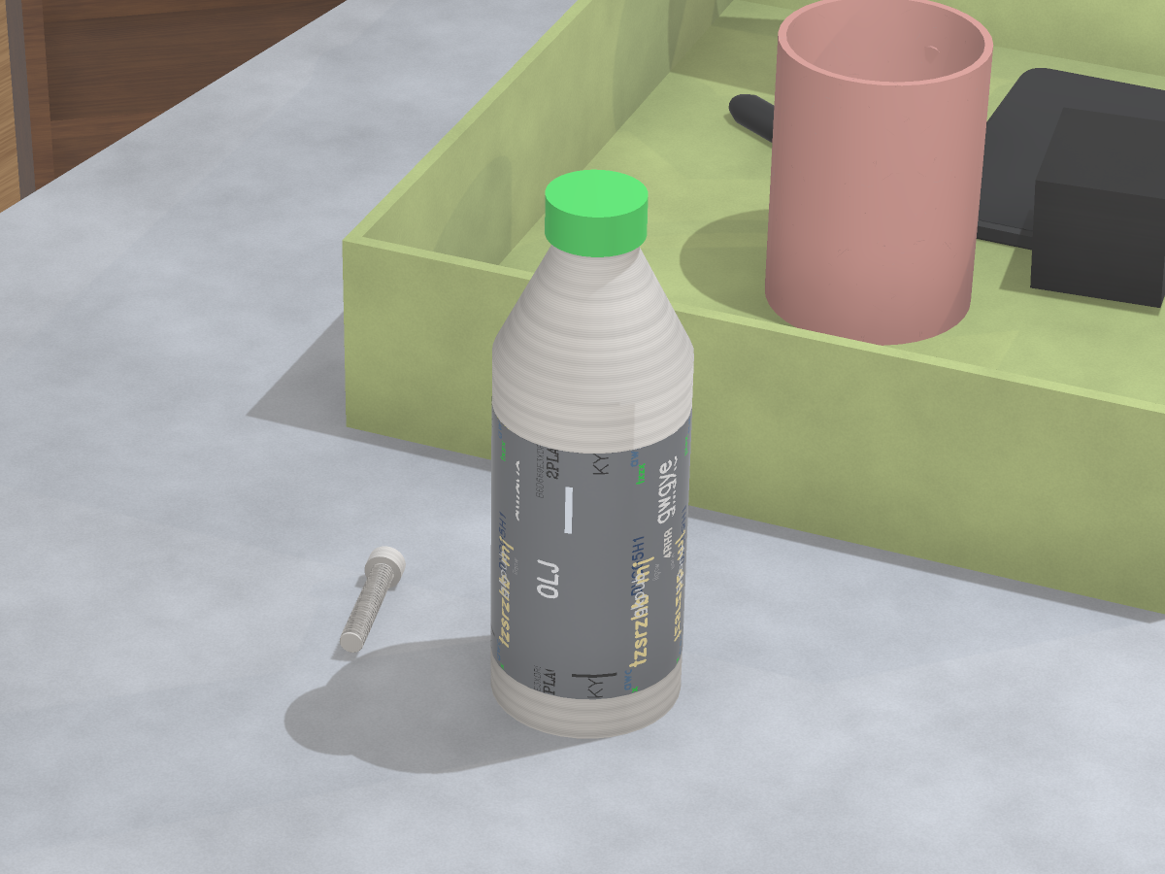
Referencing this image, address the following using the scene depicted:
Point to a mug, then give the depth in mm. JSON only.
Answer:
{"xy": [877, 168], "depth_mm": 1227}

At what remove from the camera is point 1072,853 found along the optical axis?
3.336ft

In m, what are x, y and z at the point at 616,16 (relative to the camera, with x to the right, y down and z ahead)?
(0.014, -0.169, 1.382)

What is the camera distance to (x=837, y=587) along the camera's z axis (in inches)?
44.68

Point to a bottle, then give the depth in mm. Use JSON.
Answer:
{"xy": [590, 475], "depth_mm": 1010}

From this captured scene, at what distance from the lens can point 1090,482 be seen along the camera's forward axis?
3.644 feet

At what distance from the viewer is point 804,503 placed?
1157 millimetres

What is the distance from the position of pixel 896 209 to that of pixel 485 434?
0.173 meters

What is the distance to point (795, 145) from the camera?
1241 mm

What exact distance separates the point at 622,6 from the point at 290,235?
0.553 feet

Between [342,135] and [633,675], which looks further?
[342,135]

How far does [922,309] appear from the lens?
126.2cm

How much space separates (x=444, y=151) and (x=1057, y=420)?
0.261m

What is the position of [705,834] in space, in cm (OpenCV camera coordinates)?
(3.7, 11.9, 102.1)

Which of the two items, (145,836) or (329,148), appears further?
(329,148)

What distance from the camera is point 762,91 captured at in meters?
1.447

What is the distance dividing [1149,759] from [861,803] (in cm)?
9.4

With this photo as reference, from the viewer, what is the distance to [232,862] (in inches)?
39.61

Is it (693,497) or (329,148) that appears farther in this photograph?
(329,148)
